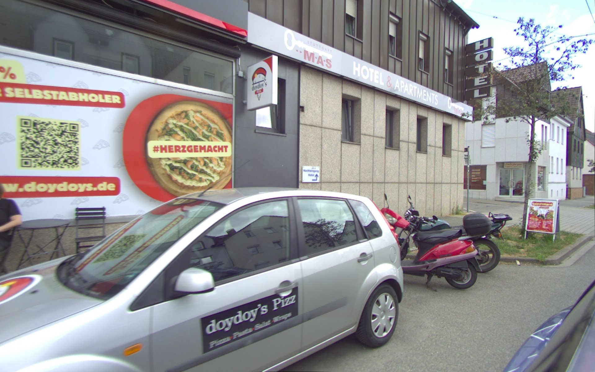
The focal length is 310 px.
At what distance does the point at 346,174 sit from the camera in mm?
8844

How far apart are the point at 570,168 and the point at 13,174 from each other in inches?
1697

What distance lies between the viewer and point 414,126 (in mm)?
11208

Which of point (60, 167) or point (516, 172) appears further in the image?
point (516, 172)

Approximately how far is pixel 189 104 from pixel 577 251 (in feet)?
29.9

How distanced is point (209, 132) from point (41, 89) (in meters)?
2.66

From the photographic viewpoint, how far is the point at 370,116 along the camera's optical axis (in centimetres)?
951

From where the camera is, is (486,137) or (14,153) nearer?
(14,153)

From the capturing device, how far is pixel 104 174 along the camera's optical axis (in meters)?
5.10

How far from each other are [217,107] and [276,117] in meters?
1.72

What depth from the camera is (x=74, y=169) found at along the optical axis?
4827 millimetres

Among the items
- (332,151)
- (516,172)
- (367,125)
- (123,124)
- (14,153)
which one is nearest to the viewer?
(14,153)

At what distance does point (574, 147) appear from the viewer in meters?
31.8

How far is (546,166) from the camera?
2468 centimetres

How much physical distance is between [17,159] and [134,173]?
152 cm

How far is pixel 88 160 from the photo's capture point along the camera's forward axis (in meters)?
4.95

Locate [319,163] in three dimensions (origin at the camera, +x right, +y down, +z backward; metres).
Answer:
(0.69, -0.48, -8.16)

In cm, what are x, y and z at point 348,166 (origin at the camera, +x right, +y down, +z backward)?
(159, -46, -888)

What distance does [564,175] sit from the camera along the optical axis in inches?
1129

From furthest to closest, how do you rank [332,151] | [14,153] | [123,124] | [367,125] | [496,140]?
[496,140], [367,125], [332,151], [123,124], [14,153]

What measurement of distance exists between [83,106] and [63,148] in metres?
0.71

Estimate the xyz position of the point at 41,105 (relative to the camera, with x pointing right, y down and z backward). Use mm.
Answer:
(-3725, -1098, -4553)

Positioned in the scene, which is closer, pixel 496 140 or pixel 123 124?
pixel 123 124
